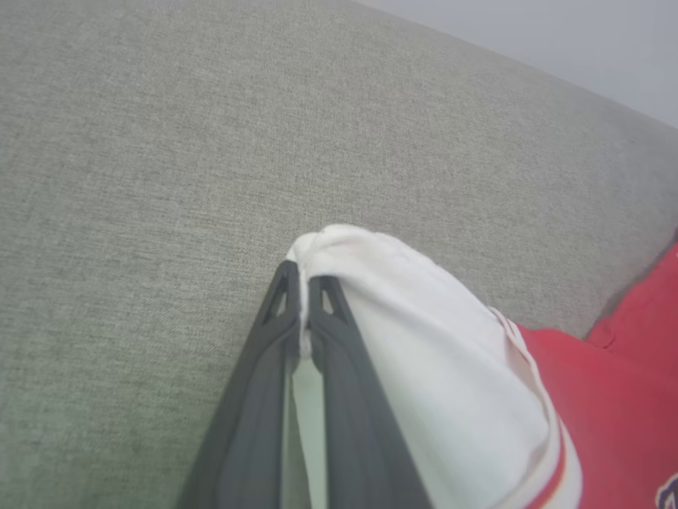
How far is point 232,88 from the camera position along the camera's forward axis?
0.199 m

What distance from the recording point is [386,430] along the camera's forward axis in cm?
6.1

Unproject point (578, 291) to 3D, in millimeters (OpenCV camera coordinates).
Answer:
(143, 22, 211)

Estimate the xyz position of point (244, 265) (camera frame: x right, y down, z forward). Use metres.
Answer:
(-0.042, 0.005, 0.153)

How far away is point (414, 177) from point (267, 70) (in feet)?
0.385

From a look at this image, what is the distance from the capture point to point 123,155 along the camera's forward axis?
15.7cm

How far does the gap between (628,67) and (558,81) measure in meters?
0.327

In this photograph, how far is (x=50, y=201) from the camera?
137 mm

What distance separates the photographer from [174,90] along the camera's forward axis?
18.5 cm

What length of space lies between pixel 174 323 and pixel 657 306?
0.913 ft

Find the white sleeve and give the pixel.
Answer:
[437,368]

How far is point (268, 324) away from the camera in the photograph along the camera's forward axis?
78mm

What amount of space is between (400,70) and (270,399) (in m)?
0.272

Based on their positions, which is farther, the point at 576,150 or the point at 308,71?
the point at 576,150

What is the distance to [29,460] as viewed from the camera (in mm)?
103

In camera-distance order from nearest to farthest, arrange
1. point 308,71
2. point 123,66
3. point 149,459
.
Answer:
point 149,459
point 123,66
point 308,71

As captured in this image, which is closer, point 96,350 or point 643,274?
point 96,350

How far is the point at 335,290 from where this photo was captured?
0.091m
